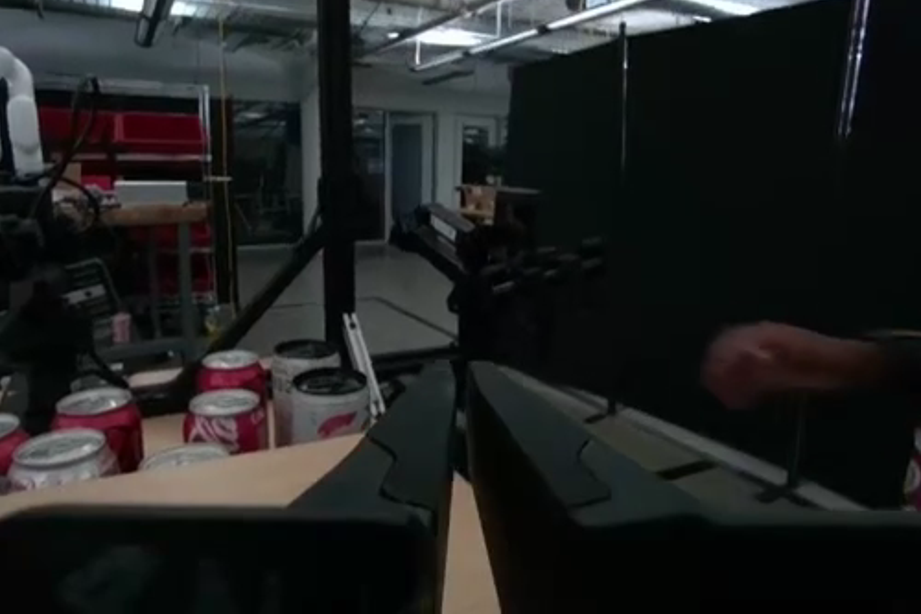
How far is the red can at pixel 100,410 in front of your fingers, counting only the gripper's forward direction?
Answer:
296 mm.
tcp to the silver Diet Coke can at pixel 67,456 along the approach axis, how far
Answer:
226 mm.
Is the silver Diet Coke can at pixel 67,456 sitting left or right of the fingertips?
Answer:
Left.
How far across, left or right, is the red can at pixel 100,410 from the jaws?
Answer:
Left by 247 mm.
